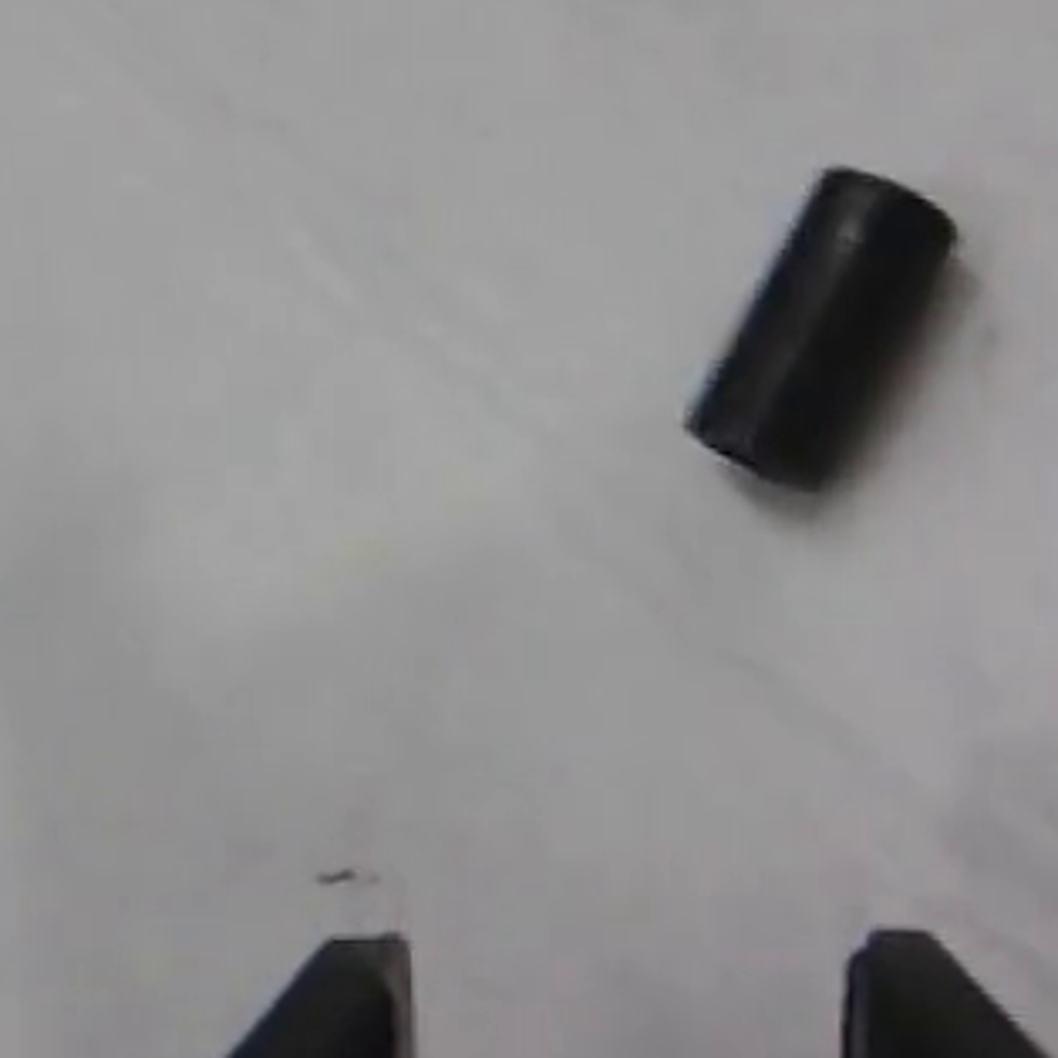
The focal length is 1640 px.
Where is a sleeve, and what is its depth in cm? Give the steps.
Location: (823, 328)
Edge pixels: (748, 474), (905, 191)
Apparent size = sqrt((905 - 748)**2 + (474 - 191)**2) = 324 px
Actual size ~ 3.5 cm
Distance from the camera = focal length * actual size / apparent size = 1640 * 3.5 / 324 = 17.7 cm
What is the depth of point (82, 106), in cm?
24.0
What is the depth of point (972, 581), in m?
0.188
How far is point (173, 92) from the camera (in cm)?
23.5
